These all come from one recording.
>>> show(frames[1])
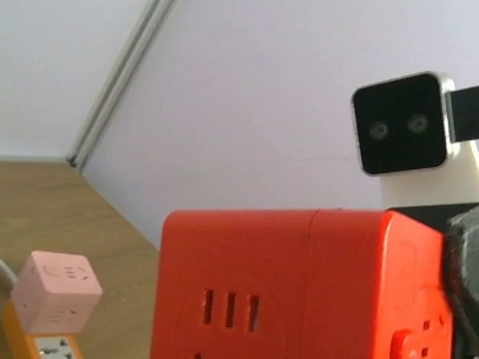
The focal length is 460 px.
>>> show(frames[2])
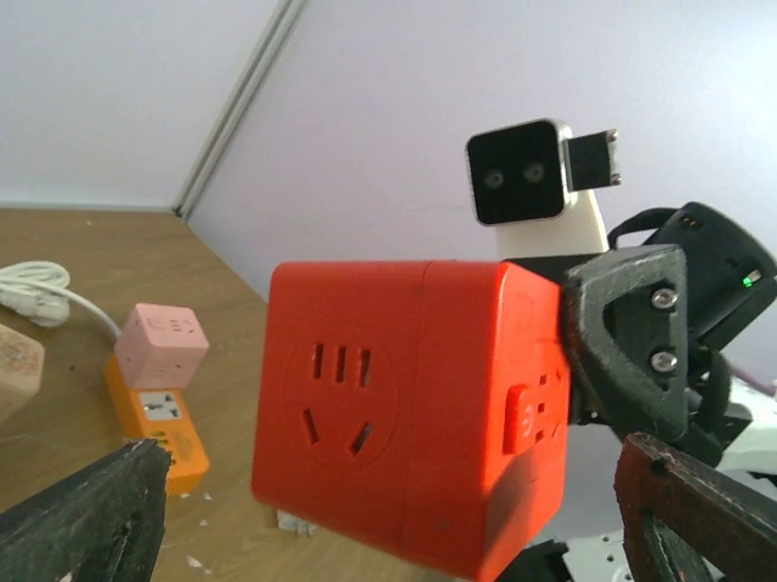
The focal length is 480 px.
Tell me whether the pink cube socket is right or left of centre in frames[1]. left
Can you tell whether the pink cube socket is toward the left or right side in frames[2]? left
